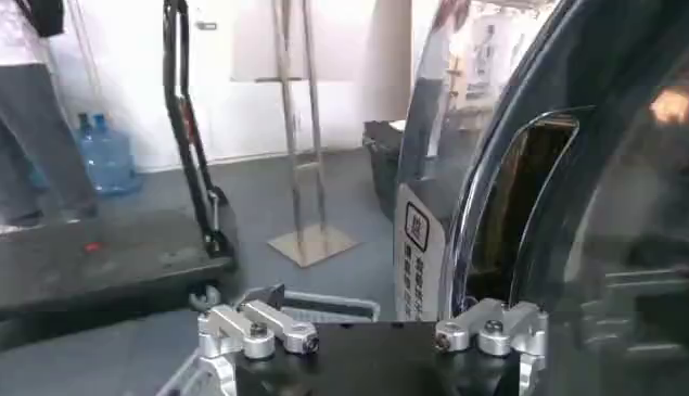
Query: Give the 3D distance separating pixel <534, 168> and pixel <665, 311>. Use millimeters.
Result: Best guess: 112 millimeters.
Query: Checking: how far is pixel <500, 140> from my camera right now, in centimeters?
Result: Maybe 18.5 centimeters.
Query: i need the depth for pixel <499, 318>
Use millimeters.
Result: Maybe 139 millimeters.
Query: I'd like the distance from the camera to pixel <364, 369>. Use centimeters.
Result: That's 11.9 centimeters.
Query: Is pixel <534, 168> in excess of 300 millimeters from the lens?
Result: no
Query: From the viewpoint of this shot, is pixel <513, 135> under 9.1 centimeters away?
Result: no
